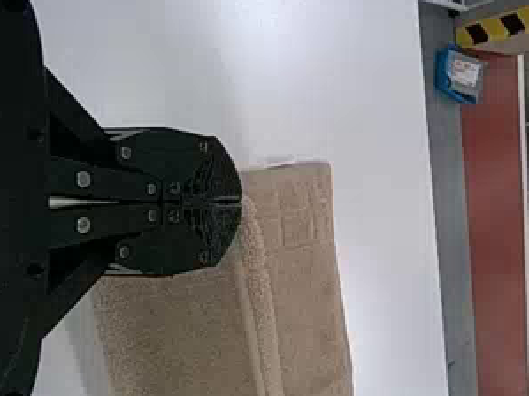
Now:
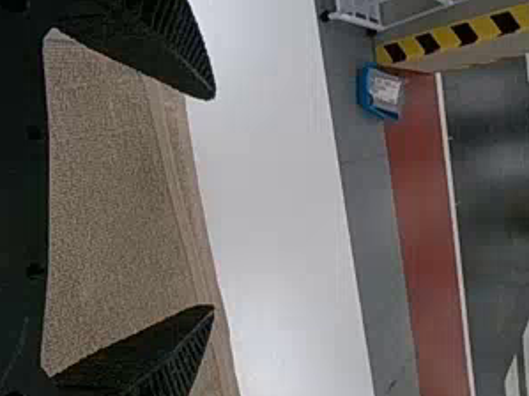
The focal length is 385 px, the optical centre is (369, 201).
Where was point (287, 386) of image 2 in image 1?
[373, 342]
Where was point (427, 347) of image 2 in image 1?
[488, 334]
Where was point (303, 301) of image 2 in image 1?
[391, 270]
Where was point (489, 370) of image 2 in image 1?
out of view
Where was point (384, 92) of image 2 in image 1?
[463, 75]
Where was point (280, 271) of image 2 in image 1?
[373, 241]
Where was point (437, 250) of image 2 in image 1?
[506, 238]
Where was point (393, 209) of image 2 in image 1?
[464, 194]
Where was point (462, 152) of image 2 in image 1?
out of view
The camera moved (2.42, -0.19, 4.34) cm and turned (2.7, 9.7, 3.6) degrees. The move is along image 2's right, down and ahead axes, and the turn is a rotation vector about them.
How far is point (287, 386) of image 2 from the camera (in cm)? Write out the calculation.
Match in image 1: (373, 342)
Lens distortion: small
Corrected for the turn = (373, 342) rotated by (-2.7, -9.7, -3.6) degrees = (317, 366)
Parallax in x = 317 - 287 = 30 px
Pixels from centre = 317 - 369 = -52 px
Depth = (focal length * move right - pixels from centre * move ahead) / parallax = (385 * 2.42 - (-52) * 4.34) / 30 = (931.7 - (-225.68)) / 30 = 1157.38 / 30 = 38.6 cm
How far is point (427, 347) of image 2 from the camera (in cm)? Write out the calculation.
Match in image 1: (488, 334)
Lens distortion: small
Corrected for the turn = (488, 334) rotated by (-2.7, -9.7, -3.6) degrees = (429, 343)
Parallax in y = 343 - 347 = -4 px, too small to triangulate
Depth ≈ 250.1 cm
